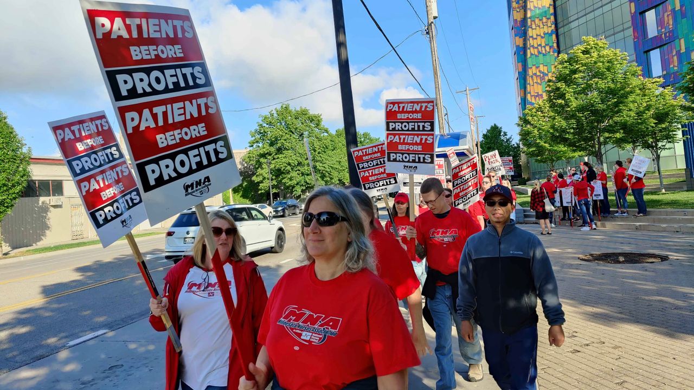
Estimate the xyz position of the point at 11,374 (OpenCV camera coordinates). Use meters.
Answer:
(-3.89, 2.08, 5.19)

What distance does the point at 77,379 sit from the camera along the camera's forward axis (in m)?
4.89

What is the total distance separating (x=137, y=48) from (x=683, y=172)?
43958 millimetres

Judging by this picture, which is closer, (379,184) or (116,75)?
(116,75)

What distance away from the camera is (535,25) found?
58875 millimetres

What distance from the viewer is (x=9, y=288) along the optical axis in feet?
35.1

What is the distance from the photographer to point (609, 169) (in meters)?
47.0

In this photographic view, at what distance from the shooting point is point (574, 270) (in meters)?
9.03

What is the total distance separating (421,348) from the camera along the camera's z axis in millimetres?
3594

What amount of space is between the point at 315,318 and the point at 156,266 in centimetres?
1193

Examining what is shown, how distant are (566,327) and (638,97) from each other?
2448 centimetres

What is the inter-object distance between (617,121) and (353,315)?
26.8 meters

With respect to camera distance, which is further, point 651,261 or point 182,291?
point 651,261

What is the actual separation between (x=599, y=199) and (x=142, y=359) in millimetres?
16458

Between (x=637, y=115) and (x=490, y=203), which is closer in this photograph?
(x=490, y=203)

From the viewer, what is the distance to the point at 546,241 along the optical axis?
13.4m

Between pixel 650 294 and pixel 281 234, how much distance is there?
36.0 ft

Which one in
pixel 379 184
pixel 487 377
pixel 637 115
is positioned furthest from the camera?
pixel 637 115

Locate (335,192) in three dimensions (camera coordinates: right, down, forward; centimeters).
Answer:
(-6, -1, 220)

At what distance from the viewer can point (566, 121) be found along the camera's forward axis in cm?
2617

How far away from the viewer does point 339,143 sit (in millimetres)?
72500

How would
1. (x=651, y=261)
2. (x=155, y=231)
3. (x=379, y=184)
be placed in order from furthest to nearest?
(x=155, y=231)
(x=651, y=261)
(x=379, y=184)

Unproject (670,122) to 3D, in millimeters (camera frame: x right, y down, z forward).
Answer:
(18971, -4246, 26234)
